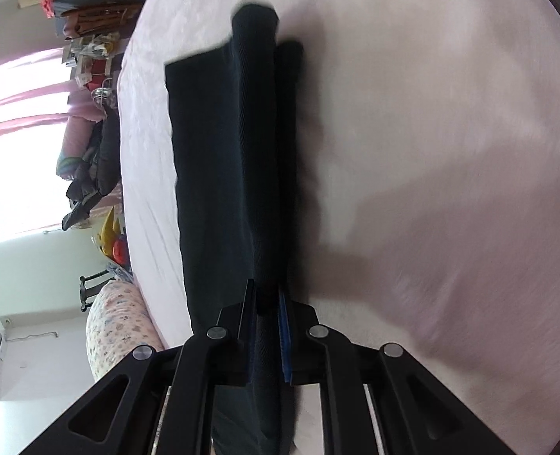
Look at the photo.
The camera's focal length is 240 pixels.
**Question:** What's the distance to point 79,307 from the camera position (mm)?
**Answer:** About 1674mm from the camera.

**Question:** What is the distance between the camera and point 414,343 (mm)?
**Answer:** Roughly 80mm from the viewpoint.

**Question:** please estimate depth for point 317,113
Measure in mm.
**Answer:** Approximately 99mm.

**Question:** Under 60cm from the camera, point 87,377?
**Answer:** no

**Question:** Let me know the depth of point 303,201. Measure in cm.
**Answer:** Looks like 11.7cm.

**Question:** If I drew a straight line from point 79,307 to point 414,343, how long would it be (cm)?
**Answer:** Approximately 268.0cm.

